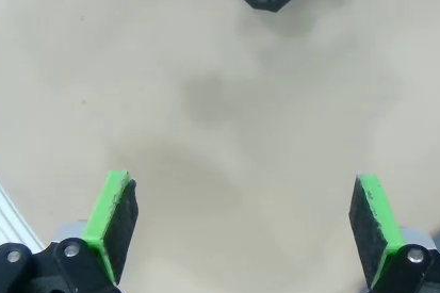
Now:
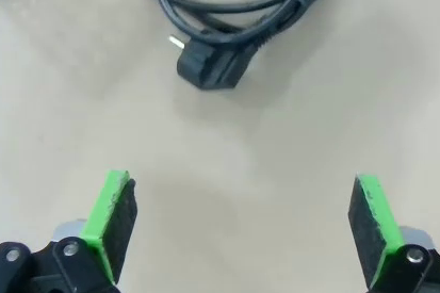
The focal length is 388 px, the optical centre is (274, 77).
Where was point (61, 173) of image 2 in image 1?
[90, 54]
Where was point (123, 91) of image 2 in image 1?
out of view
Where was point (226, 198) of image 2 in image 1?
[236, 107]
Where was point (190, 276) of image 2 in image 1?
[179, 176]
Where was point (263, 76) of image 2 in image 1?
[297, 13]
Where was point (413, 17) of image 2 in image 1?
[421, 3]
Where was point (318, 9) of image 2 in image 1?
out of view
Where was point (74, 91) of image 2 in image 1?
out of view
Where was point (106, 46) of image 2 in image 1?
out of view
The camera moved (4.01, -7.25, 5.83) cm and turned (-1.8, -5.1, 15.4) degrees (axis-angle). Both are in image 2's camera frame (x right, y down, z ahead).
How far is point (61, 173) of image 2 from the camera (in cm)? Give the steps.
Same point in image 1: (90, 54)
Lens distortion: too large to triangulate
Depth ~ 29.5 cm
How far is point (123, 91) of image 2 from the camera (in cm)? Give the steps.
Same point in image 1: out of view, so can't triangulate
Depth ~ 28.2 cm
